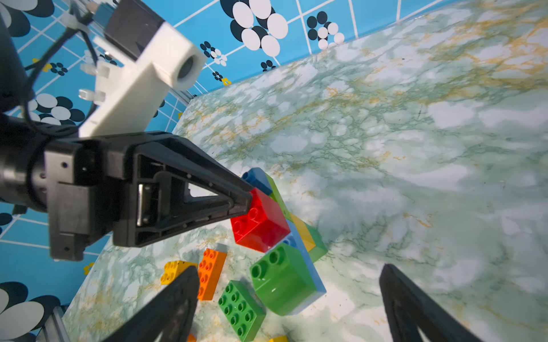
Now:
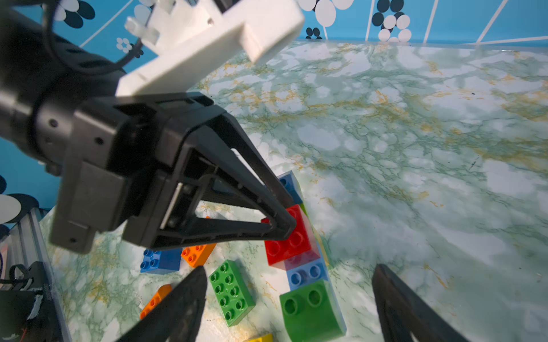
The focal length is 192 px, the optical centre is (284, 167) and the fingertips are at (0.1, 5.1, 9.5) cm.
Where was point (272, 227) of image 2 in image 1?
[231, 205]
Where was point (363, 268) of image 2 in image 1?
[353, 239]
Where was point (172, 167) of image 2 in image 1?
[129, 175]
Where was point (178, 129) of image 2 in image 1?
[119, 148]
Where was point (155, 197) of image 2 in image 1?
[126, 201]
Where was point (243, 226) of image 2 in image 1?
[209, 211]
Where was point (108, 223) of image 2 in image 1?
[87, 226]
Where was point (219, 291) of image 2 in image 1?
[228, 312]
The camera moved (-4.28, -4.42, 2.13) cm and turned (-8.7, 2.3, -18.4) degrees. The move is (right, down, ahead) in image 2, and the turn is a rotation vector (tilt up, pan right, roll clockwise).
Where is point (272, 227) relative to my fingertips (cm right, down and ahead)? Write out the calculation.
Match in image 1: (231, 205)
Lens distortion: small
With the camera's turn undone = (231, 205) rotated by (8.7, -2.3, 18.4) degrees = (219, 156)
Shift in y = 156 - 227 = -71 px
Pixels from centre = 156 - 167 = -11 px
Depth = (focal length * move down - pixels from centre * move ahead) / shift = (192 * (-4.42) - (-11) * 2.13) / (-71) = (-848.64 - (-23.43)) / (-71) = -825.21 / (-71) = 11.6 cm
Right of the camera: about -0.7 cm
Down from the camera: about 3.4 cm
From the fingertips = (right, down, depth) - fingertips = (-0.7, 3.4, 11.6) - (0.1, 5.1, 9.5) = (-0.8, -1.7, 2.1) cm
Between the fingers? no
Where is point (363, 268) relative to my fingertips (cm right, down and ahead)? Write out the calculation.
Match in image 1: (353, 239)
Lens distortion: small
With the camera's turn undone = (353, 239) rotated by (8.7, -2.3, 18.4) degrees = (321, 223)
Shift in y = 223 - 268 = -45 px
Pixels from centre = 223 - 167 = 56 px
Depth = (focal length * move down - pixels from centre * move ahead) / shift = (192 * (-4.42) - 56 * 2.13) / (-45) = (-848.64 - 119.28) / (-45) = -967.92 / (-45) = 21.5 cm
Right of the camera: about 8.8 cm
Down from the camera: about 10.6 cm
From the fingertips = (right, down, depth) - fingertips = (8.8, 10.6, 21.5) - (0.1, 5.1, 9.5) = (8.7, 5.5, 12.0) cm
Between the fingers? no
